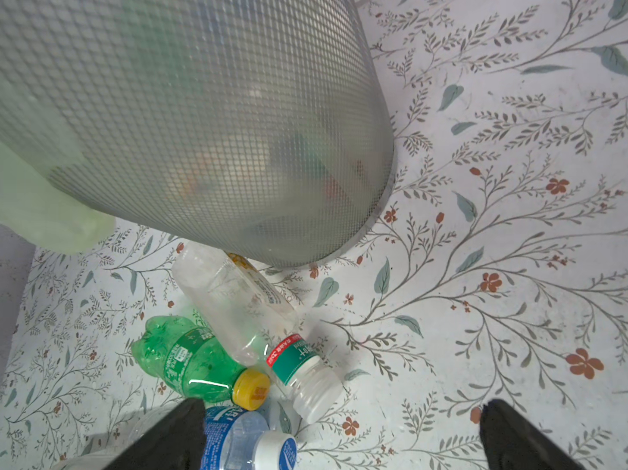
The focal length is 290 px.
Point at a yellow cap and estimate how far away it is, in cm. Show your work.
Pixel: (251, 386)
Opposite edges: (235, 382), (266, 397)
Span in pixels = √((266 - 235)² + (397 - 382)²) = 34 px
Physical span ≈ 3.0 cm
Distance = focal length · physical span / span in pixels = 290 · 3.0 / 34 = 25.6 cm
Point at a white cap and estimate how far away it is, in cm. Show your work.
Pixel: (275, 456)
Opposite edges: (255, 453), (296, 459)
Span in pixels = √((296 - 255)² + (459 - 453)²) = 41 px
Physical span ≈ 3.3 cm
Distance = focal length · physical span / span in pixels = 290 · 3.3 / 41 = 23.3 cm
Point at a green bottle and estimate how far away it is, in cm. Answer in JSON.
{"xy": [180, 354], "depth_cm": 27.2}
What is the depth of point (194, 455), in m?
0.088
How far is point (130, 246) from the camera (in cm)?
46.4
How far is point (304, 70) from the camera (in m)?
0.150
